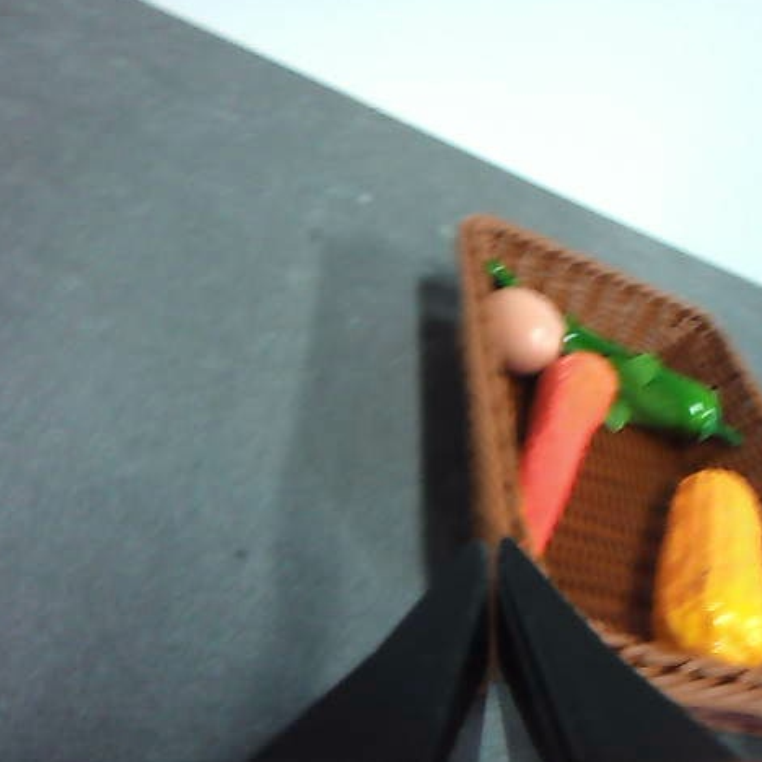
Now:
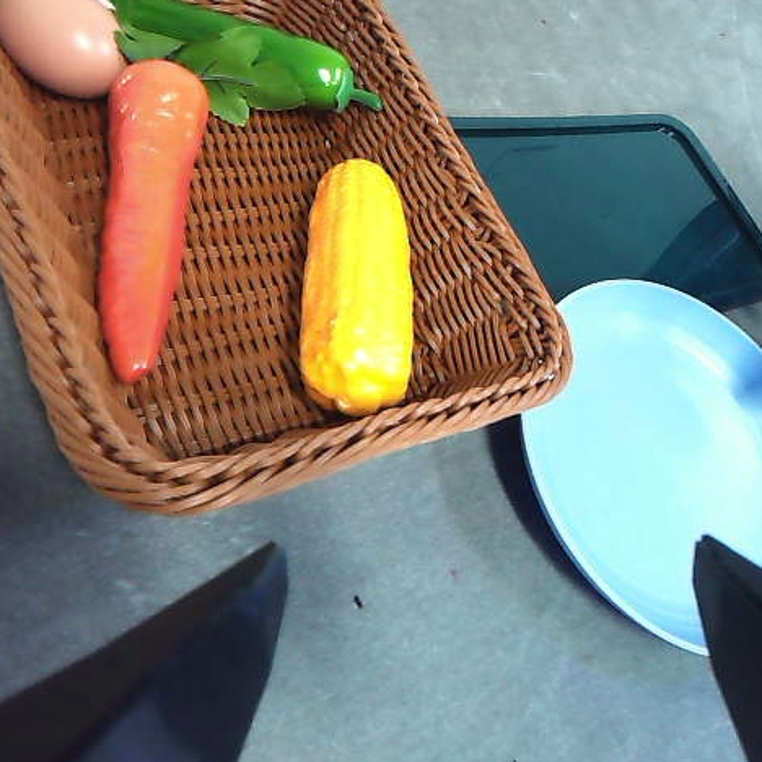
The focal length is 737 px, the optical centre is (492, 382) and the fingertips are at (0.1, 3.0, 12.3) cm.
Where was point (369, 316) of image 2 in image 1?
[741, 582]
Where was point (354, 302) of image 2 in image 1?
[727, 566]
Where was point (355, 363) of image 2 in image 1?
[724, 619]
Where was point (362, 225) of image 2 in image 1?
[731, 514]
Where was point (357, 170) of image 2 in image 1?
[723, 475]
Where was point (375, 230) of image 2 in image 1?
[743, 521]
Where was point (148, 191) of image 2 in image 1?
[566, 434]
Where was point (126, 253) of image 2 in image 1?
[540, 468]
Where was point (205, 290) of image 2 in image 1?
[570, 534]
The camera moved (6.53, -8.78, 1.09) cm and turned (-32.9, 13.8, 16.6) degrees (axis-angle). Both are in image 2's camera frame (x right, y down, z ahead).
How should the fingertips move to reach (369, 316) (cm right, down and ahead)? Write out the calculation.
Same point in image 1: (741, 582)
Lens distortion: small
With the camera's turn undone = (741, 582) rotated by (32.9, -13.8, -16.6) degrees = (541, 97)
Parallax in y = 97 − 316 = -219 px
Pixels from centre = 97 − 382 = -285 px
Depth = (focal length × move down − pixels from centre × move ahead) / parallax = (737 × (-8.78) − (-285) × 1.09) / (-219) = (-6470.86 − (-310.65)) / (-219) = -6160.21 / (-219) = 28.1 cm
Right of the camera = (x − centre x) × depth / focal length = (369 − 492) × 28.1 / 737 = -4.7 cm
Down from the camera = (y − centre y) × depth / focal length = (316 − 382) × 28.1 / 737 = -2.5 cm
Offset = (right, down, depth) − fingertips = (-4.7, -2.5, 28.1) − (0.1, 3.0, 12.3) = (-4.8, -5.5, 15.8) cm
Between the fingers? no
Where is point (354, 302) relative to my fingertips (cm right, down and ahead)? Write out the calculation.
Same point in image 1: (727, 566)
Lens distortion: small
With the camera's turn undone = (727, 566) rotated by (32.9, -13.8, -16.6) degrees = (525, 85)
Parallax in y = 85 − 302 = -217 px
Pixels from centre = 85 − 382 = -297 px
Depth = (focal length × move down − pixels from centre × move ahead) / parallax = (737 × (-8.78) − (-297) × 1.09) / (-217) = (-6470.86 − (-323.73)) / (-217) = -6147.13 / (-217) = 28.3 cm
Right of the camera = (x − centre x) × depth / focal length = (354 − 492) × 28.3 / 737 = -5.3 cm
Down from the camera = (y − centre y) × depth / focal length = (302 − 382) × 28.3 / 737 = -3.1 cm
Offset = (right, down, depth) − fingertips = (-5.3, -3.1, 28.3) − (0.1, 3.0, 12.3) = (-5.4, -6.1, 16.0) cm
Between the fingers? no
